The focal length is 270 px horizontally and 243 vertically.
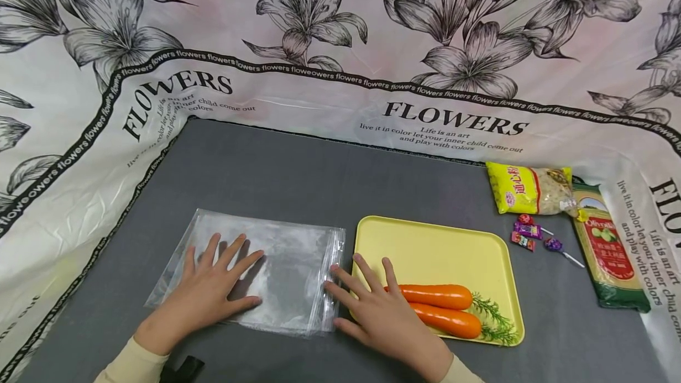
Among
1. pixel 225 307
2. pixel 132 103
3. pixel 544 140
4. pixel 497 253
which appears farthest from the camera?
pixel 544 140

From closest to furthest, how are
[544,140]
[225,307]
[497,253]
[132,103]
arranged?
[225,307]
[132,103]
[497,253]
[544,140]

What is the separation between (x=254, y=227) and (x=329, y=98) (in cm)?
33.3

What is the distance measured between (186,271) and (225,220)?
0.444 feet

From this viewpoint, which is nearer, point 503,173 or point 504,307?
point 504,307

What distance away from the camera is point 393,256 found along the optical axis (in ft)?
1.65

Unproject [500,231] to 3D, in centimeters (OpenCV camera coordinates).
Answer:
(34.0, 9.5, 57.6)

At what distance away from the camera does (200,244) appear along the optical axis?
0.49 metres

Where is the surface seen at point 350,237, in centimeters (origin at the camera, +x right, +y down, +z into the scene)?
(2.0, 10.1, 53.2)

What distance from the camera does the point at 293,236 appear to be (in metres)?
0.53

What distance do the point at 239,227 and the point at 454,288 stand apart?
0.42 metres

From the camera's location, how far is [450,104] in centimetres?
54.8

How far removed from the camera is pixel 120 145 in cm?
42.9

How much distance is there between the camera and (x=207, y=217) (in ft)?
1.74

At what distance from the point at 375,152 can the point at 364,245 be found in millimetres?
278

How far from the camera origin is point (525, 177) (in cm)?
60.6

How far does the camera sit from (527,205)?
0.58 metres

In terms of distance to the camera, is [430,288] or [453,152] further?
[453,152]

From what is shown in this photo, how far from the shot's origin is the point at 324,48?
46.7 cm

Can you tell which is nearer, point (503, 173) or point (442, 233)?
point (442, 233)

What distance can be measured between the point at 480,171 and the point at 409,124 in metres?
0.22

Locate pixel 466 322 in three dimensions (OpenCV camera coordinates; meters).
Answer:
(0.205, 0.236, 0.442)

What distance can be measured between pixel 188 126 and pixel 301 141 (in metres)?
0.27
